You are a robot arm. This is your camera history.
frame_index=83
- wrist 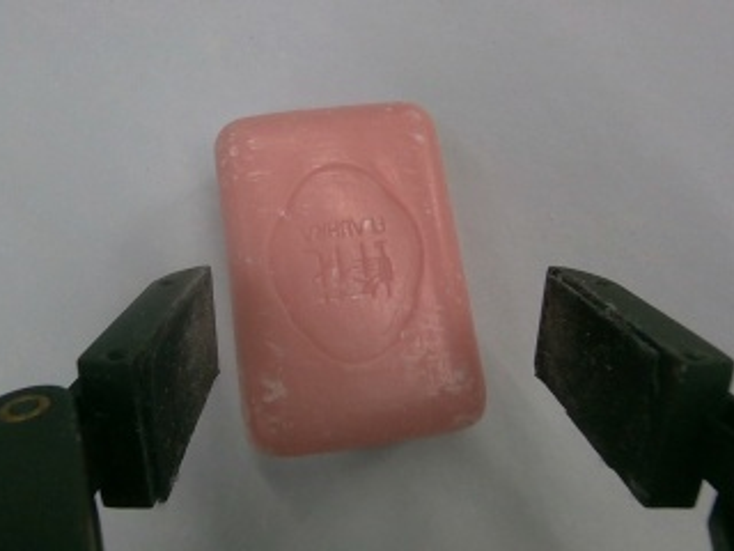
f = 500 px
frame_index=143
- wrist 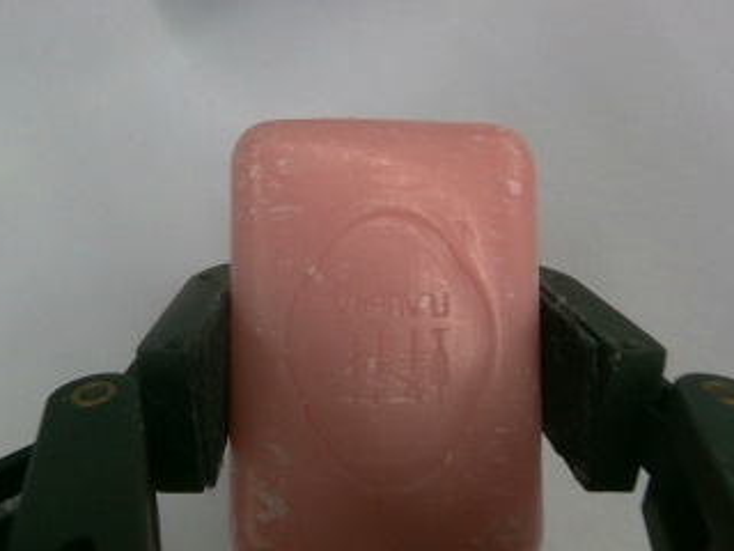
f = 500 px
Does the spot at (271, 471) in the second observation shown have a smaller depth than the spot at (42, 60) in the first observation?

Yes.

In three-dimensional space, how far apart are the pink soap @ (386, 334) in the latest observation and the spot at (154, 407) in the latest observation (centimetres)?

~3.5 cm.

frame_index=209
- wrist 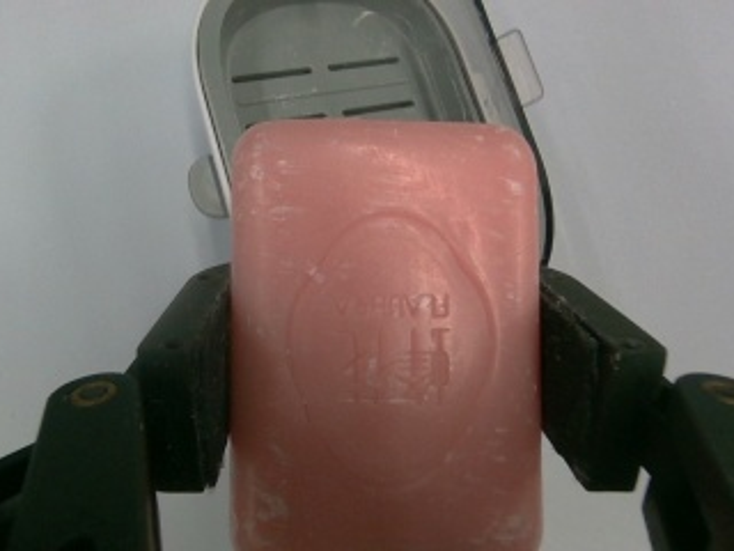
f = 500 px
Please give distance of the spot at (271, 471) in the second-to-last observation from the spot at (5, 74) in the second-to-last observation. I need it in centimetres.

~15.0 cm.

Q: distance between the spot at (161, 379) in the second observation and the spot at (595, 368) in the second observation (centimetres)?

~6.0 cm.

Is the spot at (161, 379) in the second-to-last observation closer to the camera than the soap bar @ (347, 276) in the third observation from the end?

Yes.

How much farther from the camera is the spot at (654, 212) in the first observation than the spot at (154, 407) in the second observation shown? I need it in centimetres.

7.4 cm.

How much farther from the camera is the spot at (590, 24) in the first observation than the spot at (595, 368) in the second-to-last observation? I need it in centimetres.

7.8 cm.

